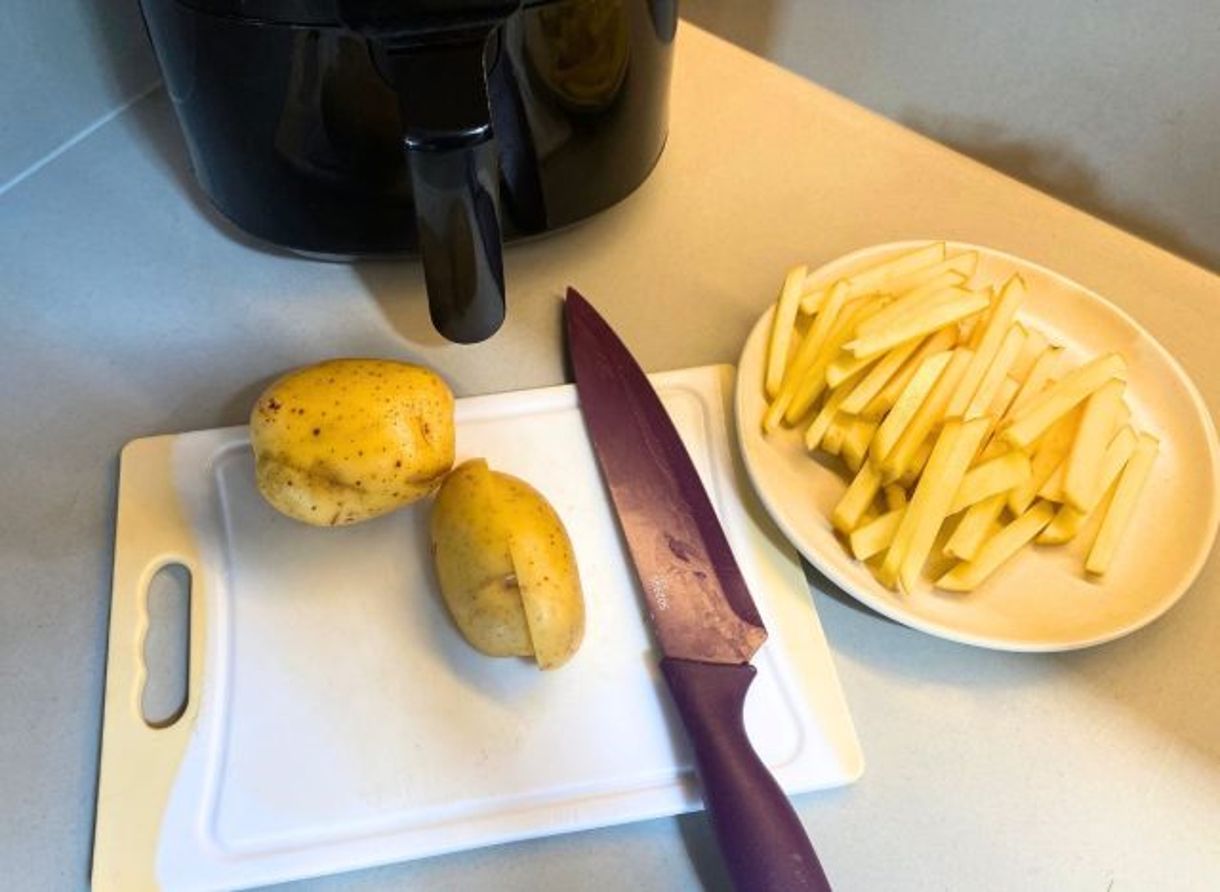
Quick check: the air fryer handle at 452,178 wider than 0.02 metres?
yes
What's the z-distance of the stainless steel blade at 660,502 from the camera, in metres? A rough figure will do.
0.67 metres
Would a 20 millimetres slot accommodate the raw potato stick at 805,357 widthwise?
yes
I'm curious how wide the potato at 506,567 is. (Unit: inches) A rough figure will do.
2 inches
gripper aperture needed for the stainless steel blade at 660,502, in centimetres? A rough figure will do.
4 centimetres
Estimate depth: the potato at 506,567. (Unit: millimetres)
602 millimetres
